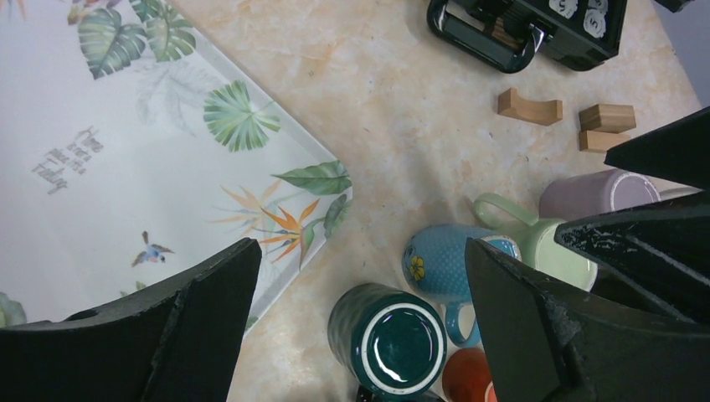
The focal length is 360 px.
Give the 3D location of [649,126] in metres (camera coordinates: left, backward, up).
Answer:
(-0.415, -0.515, 0.108)

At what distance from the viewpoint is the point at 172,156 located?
33.1cm

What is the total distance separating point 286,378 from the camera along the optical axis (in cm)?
33.6

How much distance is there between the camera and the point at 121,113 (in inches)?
12.74

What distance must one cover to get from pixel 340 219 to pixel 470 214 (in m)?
0.157

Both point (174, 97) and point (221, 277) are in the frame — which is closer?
point (221, 277)

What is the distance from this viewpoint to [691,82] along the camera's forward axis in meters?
0.553

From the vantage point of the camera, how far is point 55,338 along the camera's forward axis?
0.050 metres

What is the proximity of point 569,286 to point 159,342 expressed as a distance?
9.9 cm

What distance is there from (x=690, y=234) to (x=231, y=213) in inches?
12.63

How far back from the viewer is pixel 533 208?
0.439 m

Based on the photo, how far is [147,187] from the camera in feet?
1.054

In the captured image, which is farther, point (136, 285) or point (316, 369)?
point (316, 369)

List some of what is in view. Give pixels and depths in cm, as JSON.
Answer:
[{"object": "black case", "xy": [536, 28], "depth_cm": 41.6}, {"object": "floral tray", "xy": [126, 167], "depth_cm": 31.8}, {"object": "dark teal mug", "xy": [389, 338], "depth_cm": 28.4}, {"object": "blue mug", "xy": [444, 264], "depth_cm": 32.1}]

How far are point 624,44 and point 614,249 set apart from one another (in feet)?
1.648

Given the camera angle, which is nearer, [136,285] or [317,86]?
[136,285]

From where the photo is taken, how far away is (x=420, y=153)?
16.06 inches

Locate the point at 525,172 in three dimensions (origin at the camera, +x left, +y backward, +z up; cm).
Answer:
(-20.2, -44.3, 3.5)
